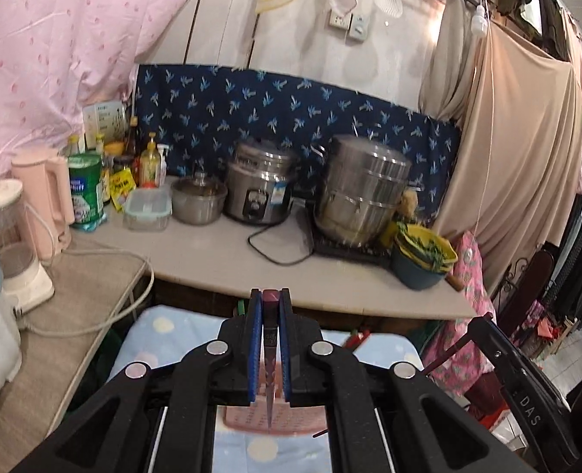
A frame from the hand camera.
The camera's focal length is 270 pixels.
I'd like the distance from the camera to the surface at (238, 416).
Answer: Close to 0.331 meters.
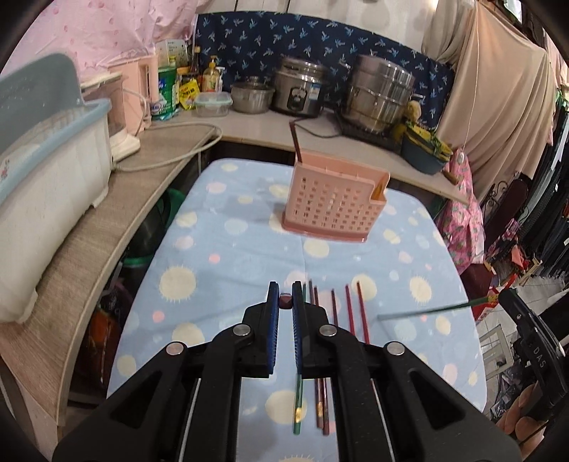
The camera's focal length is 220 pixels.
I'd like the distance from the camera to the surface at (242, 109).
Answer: Close to 0.792 meters.
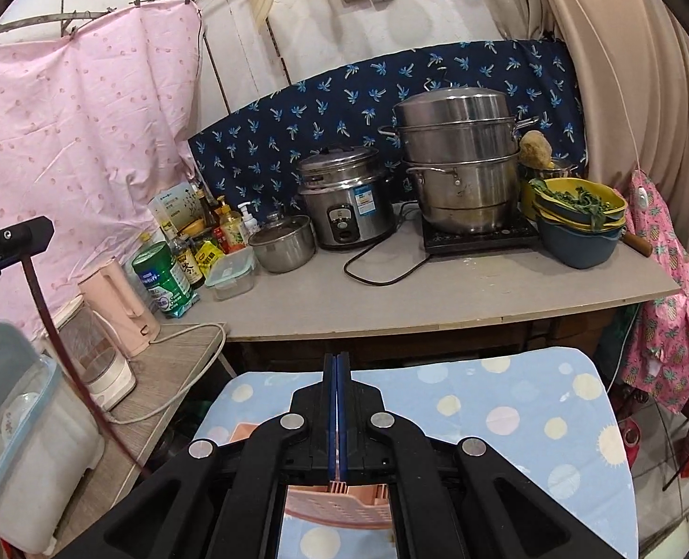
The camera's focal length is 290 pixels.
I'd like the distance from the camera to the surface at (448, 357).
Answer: Close to 0.586 meters.
